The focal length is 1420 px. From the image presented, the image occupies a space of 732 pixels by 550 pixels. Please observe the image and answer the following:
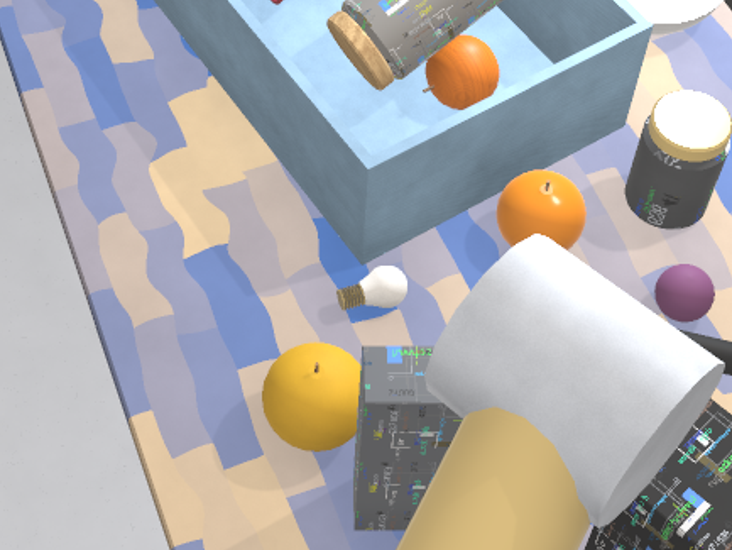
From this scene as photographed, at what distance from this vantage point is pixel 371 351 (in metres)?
0.845

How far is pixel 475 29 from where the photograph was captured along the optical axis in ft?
4.040

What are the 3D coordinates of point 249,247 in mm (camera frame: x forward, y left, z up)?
(1099, 90, 21)

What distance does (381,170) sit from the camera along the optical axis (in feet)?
3.298

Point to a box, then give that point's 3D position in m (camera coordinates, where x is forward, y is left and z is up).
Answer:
(678,542), at (0.780, -0.167, -0.142)

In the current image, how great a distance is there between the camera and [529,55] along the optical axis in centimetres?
121.7

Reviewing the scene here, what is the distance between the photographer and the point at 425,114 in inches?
46.31

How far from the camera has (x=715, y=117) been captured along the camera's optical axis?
3.469ft

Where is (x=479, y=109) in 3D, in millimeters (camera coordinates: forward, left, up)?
(1029, -82, 120)

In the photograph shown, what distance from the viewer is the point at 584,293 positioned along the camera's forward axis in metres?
0.595

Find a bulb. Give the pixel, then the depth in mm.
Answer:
(376, 290), 1051 mm

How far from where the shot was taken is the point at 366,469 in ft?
2.945
